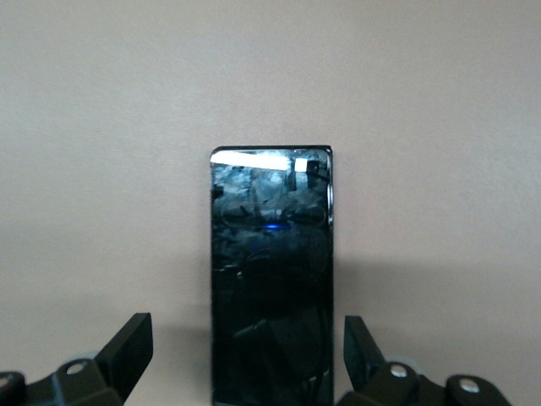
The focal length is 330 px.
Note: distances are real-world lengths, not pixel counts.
the point at x=304, y=162 ↔ the point at x=21, y=30 distance:
0.198 metres.
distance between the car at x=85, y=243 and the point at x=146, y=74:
No car in this image.
the point at x=431, y=375 to the point at x=150, y=351 dist:
0.169 metres.
